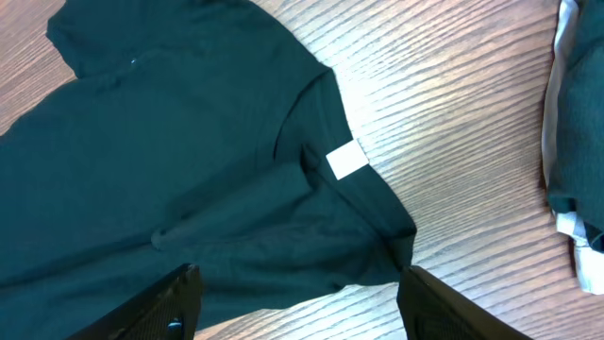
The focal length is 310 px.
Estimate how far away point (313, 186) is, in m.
0.311
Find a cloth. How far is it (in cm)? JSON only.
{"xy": [166, 173], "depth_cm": 34.7}
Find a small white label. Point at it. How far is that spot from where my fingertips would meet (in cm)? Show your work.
Where the fingertips would meet: at (298, 281), depth ≈ 9.5 cm
Small white label: at (346, 159), depth ≈ 30.3 cm
Ahead = object depth - fingertip depth = 30.3 - 9.5 = 20.8 cm
Right of the fingertips ≈ 4.7 cm
Down from the fingertips ≈ -4.4 cm
Straight-line distance = sqrt(ahead^2 + right^2 + down^2) = sqrt(20.8^2 + 4.7^2 + (-4.4)^2) = 21.8 cm
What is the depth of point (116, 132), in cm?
35.7
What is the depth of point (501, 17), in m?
0.267
